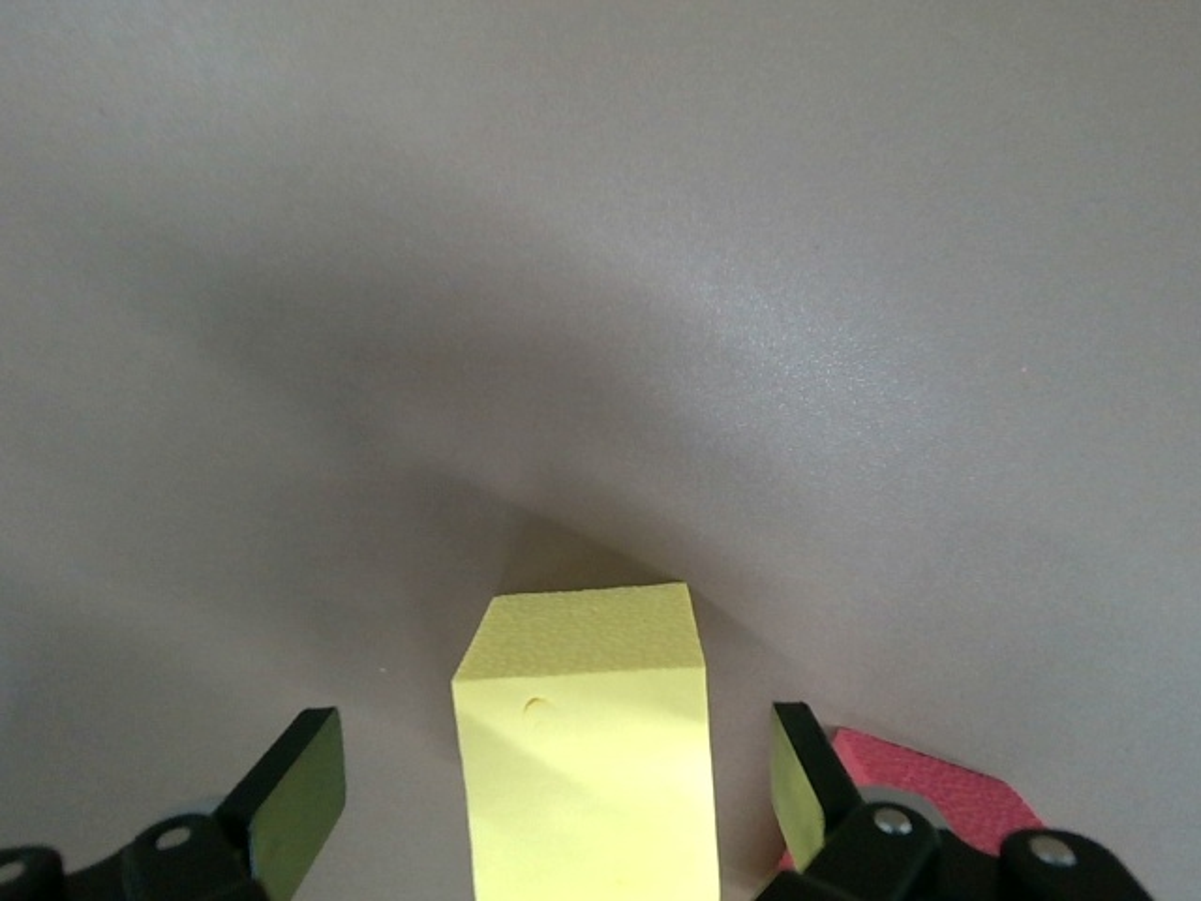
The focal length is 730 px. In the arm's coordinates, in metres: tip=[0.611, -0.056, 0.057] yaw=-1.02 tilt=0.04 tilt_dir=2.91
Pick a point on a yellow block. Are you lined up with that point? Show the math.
Yellow block: pixel (584, 744)
Going straight down, the gripper lands at: (557, 716)
Offset right in the image ≈ 0.005 m
Offset up in the image ≈ -0.007 m
Image right, in the arm's axes = (cos(yaw), sin(yaw)) = (cos(-1.02), sin(-1.02)) = (0.523, -0.852)
Image up, in the arm's axes = (-sin(yaw), cos(yaw)) = (0.852, 0.523)
Move = offset right * image right + offset up * image up = 0.005 * (0.523, -0.852) + (-0.007) * (0.852, 0.523) = (-0.003, -0.008) m
New position = tip + move = (0.611, -0.056) + (-0.003, -0.008) = (0.608, -0.064) m
Length of the move = sqrt((-0.003)^2 + (-0.008)^2) = 0.009 m
Lined up (within 0.02 m)? 0.009 < 0.02, so yes
